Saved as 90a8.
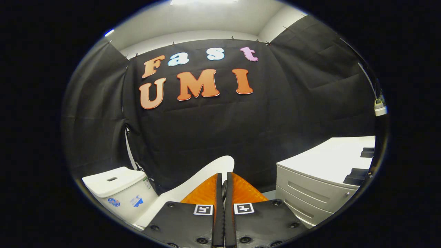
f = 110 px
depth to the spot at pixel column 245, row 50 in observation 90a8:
100.6cm
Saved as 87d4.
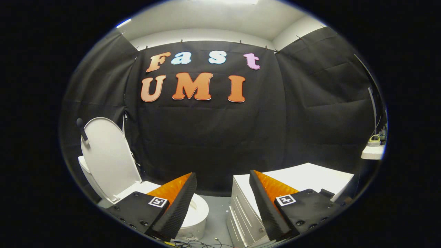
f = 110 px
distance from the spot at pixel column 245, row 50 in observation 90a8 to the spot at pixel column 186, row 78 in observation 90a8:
79.6cm
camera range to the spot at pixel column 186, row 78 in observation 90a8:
92.0cm
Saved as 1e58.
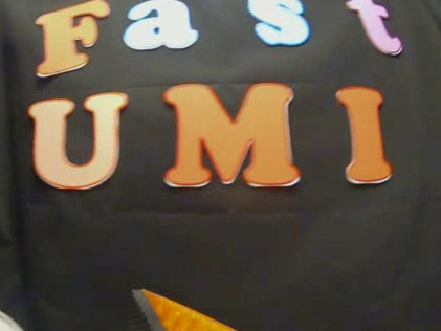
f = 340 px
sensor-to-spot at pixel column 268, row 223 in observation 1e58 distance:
93.7cm
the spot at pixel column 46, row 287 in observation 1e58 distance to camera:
93.5cm
